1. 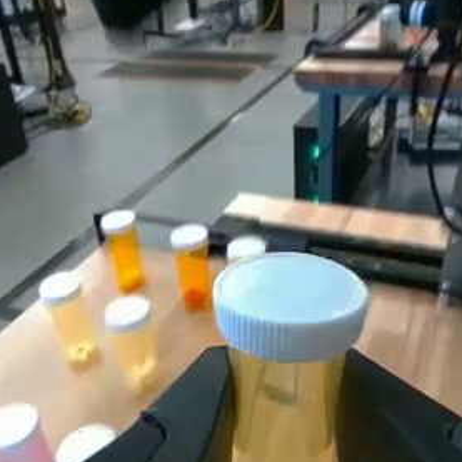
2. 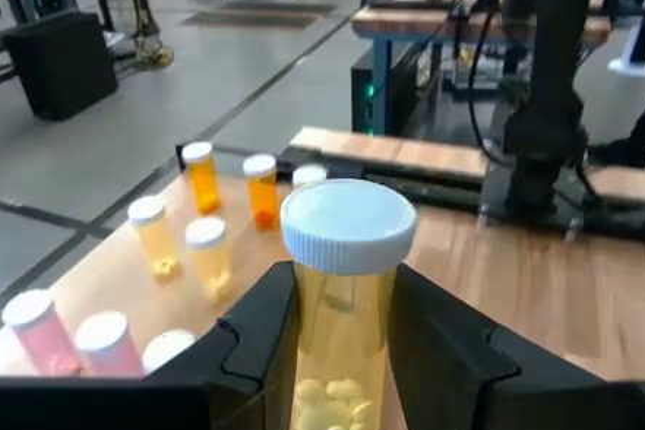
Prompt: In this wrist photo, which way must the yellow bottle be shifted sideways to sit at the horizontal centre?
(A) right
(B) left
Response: A

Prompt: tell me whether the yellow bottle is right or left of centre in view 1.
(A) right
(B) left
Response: B

